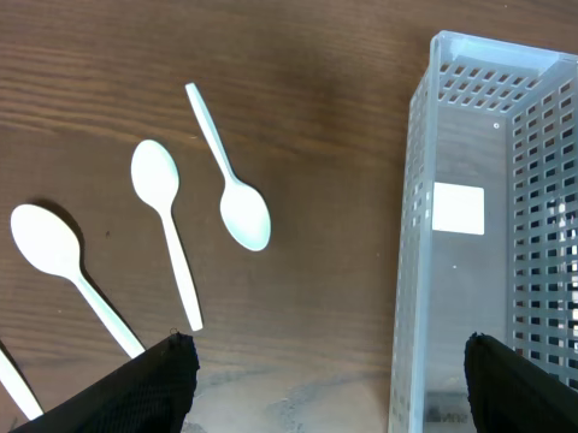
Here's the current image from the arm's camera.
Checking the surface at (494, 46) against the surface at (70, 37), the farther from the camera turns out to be the surface at (70, 37).
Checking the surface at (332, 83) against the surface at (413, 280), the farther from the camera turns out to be the surface at (332, 83).
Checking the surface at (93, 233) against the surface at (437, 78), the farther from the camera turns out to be the surface at (93, 233).
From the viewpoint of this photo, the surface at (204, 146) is 14.0 inches away.
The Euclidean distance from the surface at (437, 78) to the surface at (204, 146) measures 8.0 inches.
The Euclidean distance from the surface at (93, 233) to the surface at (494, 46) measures 14.0 inches.
